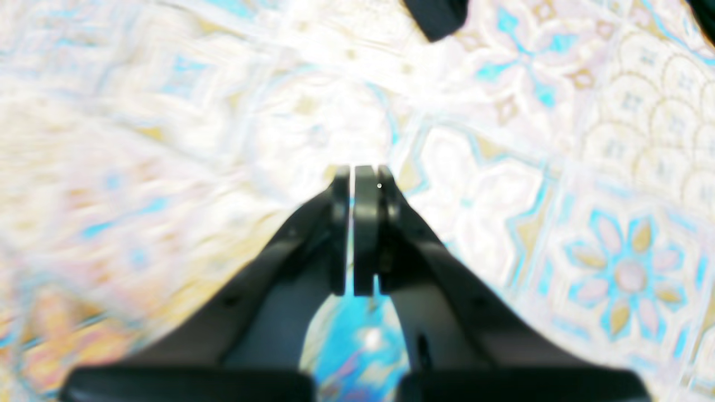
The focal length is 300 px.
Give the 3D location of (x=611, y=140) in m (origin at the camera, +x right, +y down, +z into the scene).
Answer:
(0.137, -0.035, 0.167)

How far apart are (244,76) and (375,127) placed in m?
0.085

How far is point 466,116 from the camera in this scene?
0.172 m

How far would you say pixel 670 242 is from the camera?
0.160 metres

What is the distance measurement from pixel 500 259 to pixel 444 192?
0.153 feet

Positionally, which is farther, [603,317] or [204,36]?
[204,36]

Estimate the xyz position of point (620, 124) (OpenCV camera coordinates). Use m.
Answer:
(0.143, -0.044, 0.167)

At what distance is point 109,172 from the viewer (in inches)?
7.10

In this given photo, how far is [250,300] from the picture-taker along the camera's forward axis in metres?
0.062

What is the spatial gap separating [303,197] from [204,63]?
0.104m

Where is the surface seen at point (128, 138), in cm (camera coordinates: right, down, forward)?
(-14.2, -4.0, 18.2)

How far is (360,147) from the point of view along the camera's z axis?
0.173 m

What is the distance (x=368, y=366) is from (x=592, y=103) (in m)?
0.190

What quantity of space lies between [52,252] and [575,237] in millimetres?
301

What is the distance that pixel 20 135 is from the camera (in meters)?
0.186

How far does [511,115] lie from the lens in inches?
6.72

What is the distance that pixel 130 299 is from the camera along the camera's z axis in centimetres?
17.2

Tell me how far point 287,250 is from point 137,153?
16.2cm

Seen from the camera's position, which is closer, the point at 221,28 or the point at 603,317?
the point at 603,317

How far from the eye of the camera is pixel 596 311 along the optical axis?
0.520 feet
